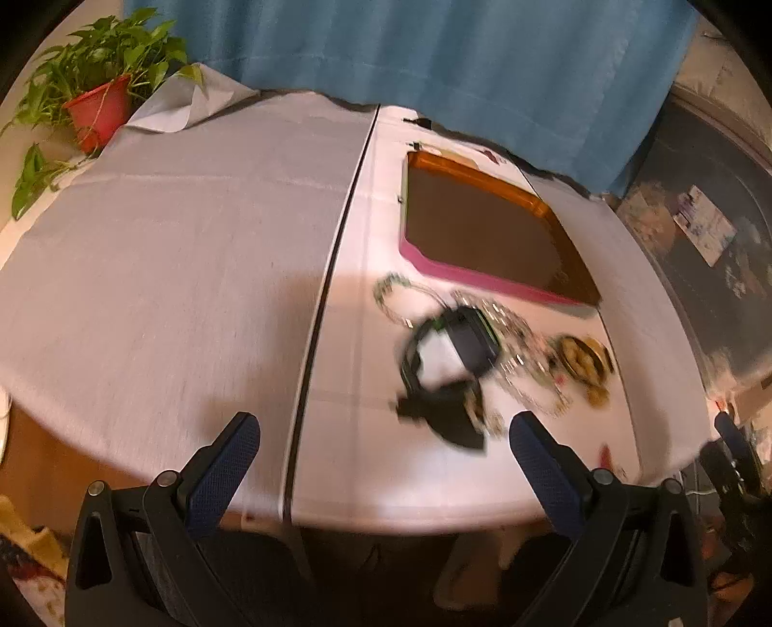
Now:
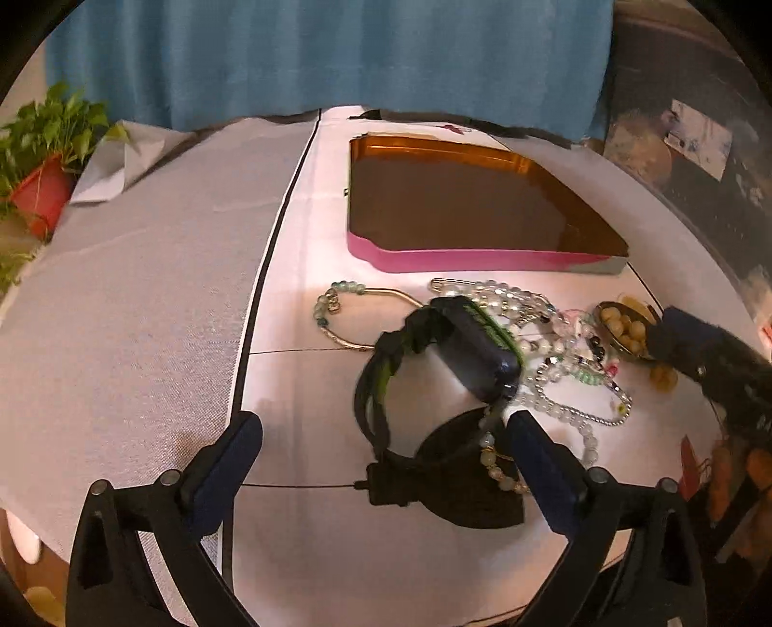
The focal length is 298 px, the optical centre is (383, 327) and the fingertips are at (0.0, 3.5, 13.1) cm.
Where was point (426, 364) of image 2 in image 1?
[440, 341]
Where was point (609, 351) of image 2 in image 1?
[561, 368]
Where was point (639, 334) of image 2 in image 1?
[586, 364]
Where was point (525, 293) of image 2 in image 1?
[514, 314]
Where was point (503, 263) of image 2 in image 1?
[505, 289]
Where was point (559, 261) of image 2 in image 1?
[545, 297]
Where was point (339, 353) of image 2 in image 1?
[388, 322]
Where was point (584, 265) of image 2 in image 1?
[562, 305]
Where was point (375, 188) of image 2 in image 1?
[422, 202]
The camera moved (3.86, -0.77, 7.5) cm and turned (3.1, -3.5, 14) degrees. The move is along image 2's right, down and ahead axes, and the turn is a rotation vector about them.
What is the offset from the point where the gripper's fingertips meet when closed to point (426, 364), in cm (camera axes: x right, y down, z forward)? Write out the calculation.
Same point in image 1: (440, 341)
Lens distortion: small
Corrected for the turn = (440, 341) rotated by (-3.1, 3.5, -14) degrees = (463, 341)
Shift in x = 463 - 426 = 37 px
Pixels from centre = 463 - 383 = 80 px
Depth = (focal length * move right - pixels from centre * move ahead) / shift = (298 * 3.86 - 80 * 7.5) / 37 = (1150.28 - 600) / 37 = 550.28 / 37 = 14.9 cm
Right of the camera = (x - centre x) * depth / focal length = (426 - 383) * 14.9 / 298 = 2.2 cm
Down from the camera = (y - centre y) * depth / focal length = (364 - 327) * 14.9 / 298 = 1.9 cm
From the fingertips = (right, down, depth) - fingertips = (2.2, 1.9, 14.9) - (0.0, 3.5, 13.1) = (2.2, -1.6, 1.8) cm
Between the fingers? no
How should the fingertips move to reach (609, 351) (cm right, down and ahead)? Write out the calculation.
Same point in image 1: (561, 368)
Lens distortion: too large to triangulate
Depth: about 14.7 cm
Right of the camera: about 14.2 cm
Down from the camera: about 1.5 cm
From the fingertips = (right, down, depth) - fingertips = (14.2, 1.5, 14.7) - (0.0, 3.5, 13.1) = (14.2, -2.0, 1.6) cm
Between the fingers? no
